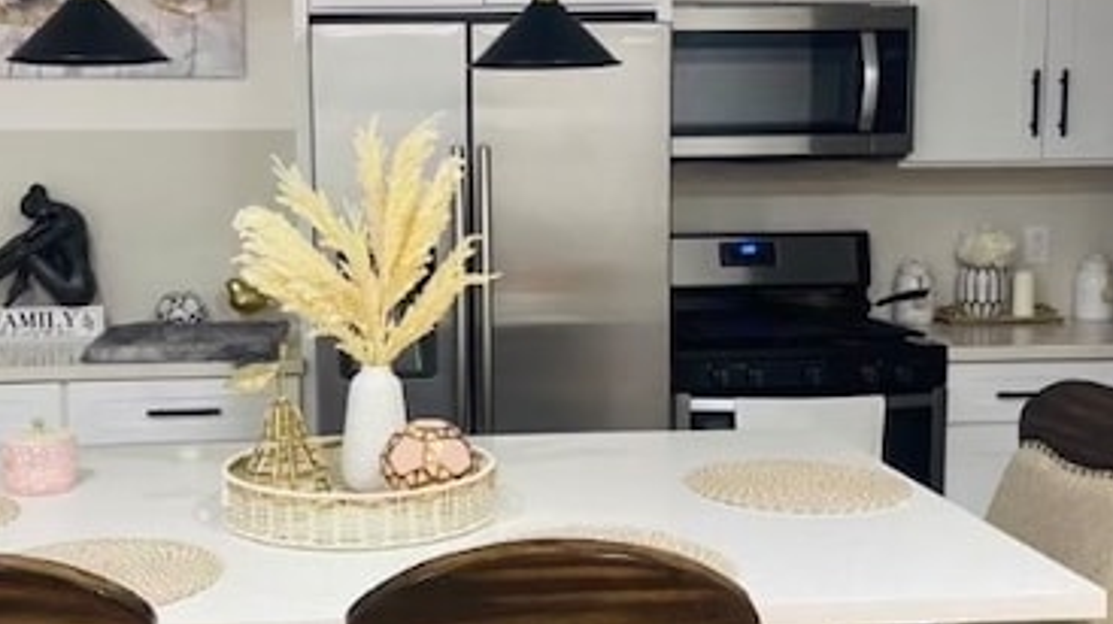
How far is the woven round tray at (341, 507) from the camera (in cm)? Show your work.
Endpoints: (219, 502), (497, 497)
Physical size ≈ 39.2 cm
Apparent size = √((497 - 219)² + (502 - 497)²) = 278 px
Focal length ≈ 1440 px
Distance = focal length · physical size / apparent size = 1440 · 39.2 / 278 = 203.1 cm
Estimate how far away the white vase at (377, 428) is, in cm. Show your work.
Endpoints: (381, 365), (366, 492)
Physical size ≈ 19.2 cm
Apparent size = √((381 - 366)² + (492 - 365)²) = 128 px
Distance = focal length · physical size / apparent size = 1440 · 19.2 / 128 = 216.0 cm
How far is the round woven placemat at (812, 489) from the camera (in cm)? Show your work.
Endpoints: (687, 486), (911, 486)
Physical size ≈ 35.9 cm
Apparent size = 911 - 687 = 224 px
Distance = focal length · physical size / apparent size = 1440 · 35.9 / 224 = 230.8 cm
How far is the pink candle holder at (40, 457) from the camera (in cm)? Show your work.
Endpoints: (2, 462), (78, 462)
Physical size ≈ 12.5 cm
Apparent size = 78 - 2 = 76 px
Distance = focal length · physical size / apparent size = 1440 · 12.5 / 76 = 236.8 cm
